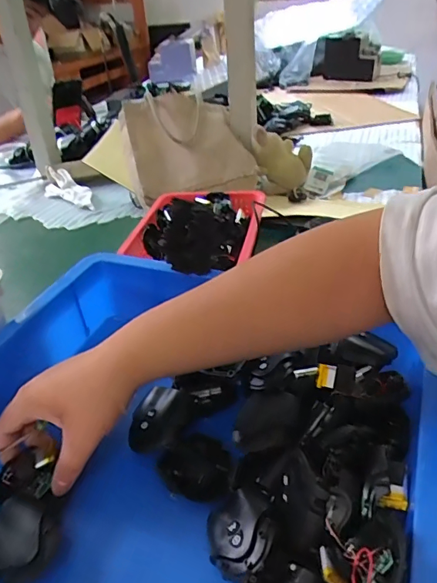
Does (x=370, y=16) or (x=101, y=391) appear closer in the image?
(x=101, y=391)

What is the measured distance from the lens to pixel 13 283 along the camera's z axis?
795 mm

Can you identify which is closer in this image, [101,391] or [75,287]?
[101,391]

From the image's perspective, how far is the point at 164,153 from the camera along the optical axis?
2.526 ft

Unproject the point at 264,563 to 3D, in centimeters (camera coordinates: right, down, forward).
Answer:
(2.8, 16.4, 27.9)

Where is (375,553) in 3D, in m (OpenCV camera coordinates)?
(0.086, 0.143, 0.253)

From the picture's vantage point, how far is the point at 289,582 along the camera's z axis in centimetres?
26.2

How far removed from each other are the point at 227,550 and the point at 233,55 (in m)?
0.71

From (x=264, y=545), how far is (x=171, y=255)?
0.29 m

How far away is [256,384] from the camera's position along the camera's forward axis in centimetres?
39.1

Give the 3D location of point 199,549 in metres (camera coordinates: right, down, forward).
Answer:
(-0.013, 0.177, 0.317)

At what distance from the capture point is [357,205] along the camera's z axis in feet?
2.49

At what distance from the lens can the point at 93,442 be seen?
34.3cm

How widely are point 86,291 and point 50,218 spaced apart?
405 mm

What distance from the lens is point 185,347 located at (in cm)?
33.5

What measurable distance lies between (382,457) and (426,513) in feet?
0.17

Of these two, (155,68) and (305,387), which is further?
(155,68)

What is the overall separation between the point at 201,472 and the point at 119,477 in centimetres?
6.6

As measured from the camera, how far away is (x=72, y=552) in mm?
329

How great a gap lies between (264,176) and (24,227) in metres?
0.44

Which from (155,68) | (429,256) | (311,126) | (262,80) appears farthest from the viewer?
(155,68)

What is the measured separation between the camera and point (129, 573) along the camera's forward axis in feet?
1.03

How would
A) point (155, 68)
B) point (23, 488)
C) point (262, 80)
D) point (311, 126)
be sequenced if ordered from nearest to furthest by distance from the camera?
point (23, 488), point (311, 126), point (262, 80), point (155, 68)
